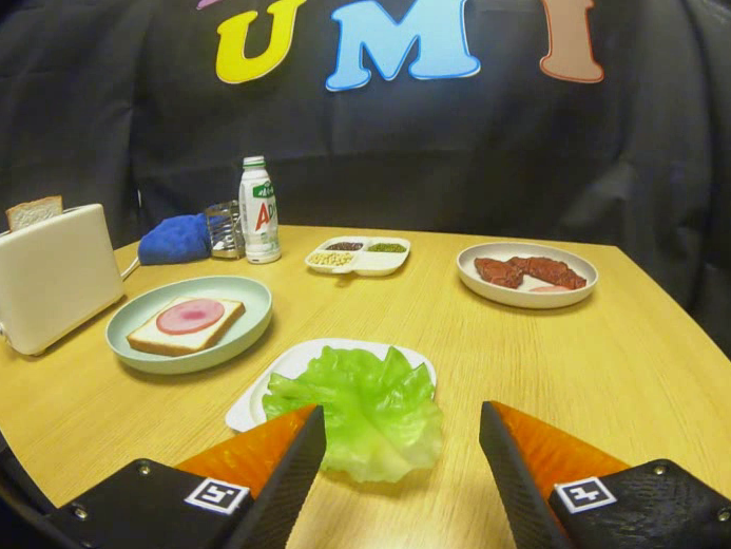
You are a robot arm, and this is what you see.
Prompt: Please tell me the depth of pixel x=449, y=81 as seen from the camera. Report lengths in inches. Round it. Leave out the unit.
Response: 24

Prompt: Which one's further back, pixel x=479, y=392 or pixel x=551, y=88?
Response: pixel x=551, y=88

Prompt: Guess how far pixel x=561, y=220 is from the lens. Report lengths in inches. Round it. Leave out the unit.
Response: 26

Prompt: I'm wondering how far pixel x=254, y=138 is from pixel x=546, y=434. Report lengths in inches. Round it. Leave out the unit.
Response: 37

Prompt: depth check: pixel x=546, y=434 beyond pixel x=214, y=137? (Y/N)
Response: N

